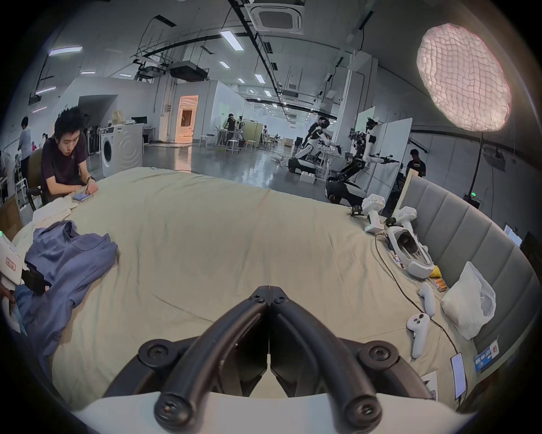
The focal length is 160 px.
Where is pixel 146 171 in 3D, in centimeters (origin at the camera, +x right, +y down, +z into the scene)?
(-85.4, -31.6, 85.5)

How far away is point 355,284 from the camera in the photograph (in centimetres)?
38.1

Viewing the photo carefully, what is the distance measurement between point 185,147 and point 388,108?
7901 millimetres

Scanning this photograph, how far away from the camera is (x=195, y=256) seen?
36.4 centimetres

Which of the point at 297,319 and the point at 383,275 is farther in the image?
the point at 383,275

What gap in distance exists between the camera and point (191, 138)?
19.704 feet

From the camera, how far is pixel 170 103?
4.98m

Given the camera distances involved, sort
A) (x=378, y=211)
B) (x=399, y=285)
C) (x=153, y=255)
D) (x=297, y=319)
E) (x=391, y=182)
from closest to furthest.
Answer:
(x=297, y=319) → (x=153, y=255) → (x=399, y=285) → (x=378, y=211) → (x=391, y=182)

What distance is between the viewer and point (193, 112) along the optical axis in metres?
5.48

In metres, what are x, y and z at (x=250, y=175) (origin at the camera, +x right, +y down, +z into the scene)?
(-0.413, -0.825, 3.073)

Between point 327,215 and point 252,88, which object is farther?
point 252,88

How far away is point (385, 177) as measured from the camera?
232.4 cm

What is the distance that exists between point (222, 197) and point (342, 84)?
694.7 cm

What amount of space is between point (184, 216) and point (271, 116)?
22.431ft

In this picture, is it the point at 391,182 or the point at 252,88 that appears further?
the point at 252,88

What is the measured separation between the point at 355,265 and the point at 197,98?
7.77m

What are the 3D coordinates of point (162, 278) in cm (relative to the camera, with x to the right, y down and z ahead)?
(-23.7, 13.3, 28.2)

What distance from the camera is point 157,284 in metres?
0.26

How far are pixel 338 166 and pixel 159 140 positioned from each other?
23.177 feet

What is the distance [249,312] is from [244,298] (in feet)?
0.82

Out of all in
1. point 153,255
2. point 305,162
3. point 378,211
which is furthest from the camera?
point 305,162

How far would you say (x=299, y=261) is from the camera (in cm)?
43.2

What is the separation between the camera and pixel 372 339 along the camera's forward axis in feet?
0.77
